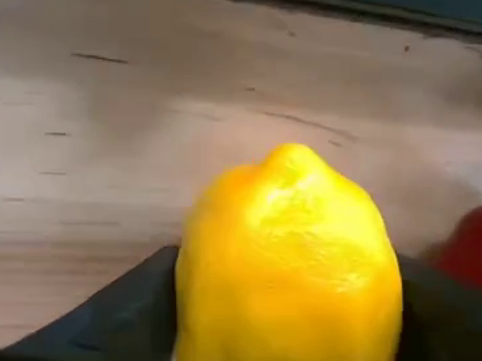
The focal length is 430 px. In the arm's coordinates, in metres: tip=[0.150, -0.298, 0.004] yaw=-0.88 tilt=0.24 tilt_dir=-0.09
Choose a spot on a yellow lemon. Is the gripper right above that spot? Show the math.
Yellow lemon: at (289, 298)
Spot straight below the gripper: (285, 264)
Gap right in the picture ≈ -0.009 m
Gap up in the picture ≈ 0.008 m, after correcting for the viewing angle (in raw pixels, the point is below the landing spot)
Picture right, in the arm's axes = (cos(yaw), sin(yaw)) = (cos(-0.88), sin(-0.88)) = (0.637, -0.771)
Picture up, in the arm's axes = (-sin(yaw), cos(yaw)) = (0.771, 0.637)
Move = gap right × picture right + gap up × picture up = -0.009 × (0.637, -0.771) + 0.008 × (0.771, 0.637) = (0.000, 0.012) m
New position = tip + move = (0.150, -0.298) + (0.000, 0.012) = (0.150, -0.286) m
Length of the move = √(0.000² + 0.012²) = 0.012 m
Lined up (within 0.02 m)? 0.012 < 0.02, so yes
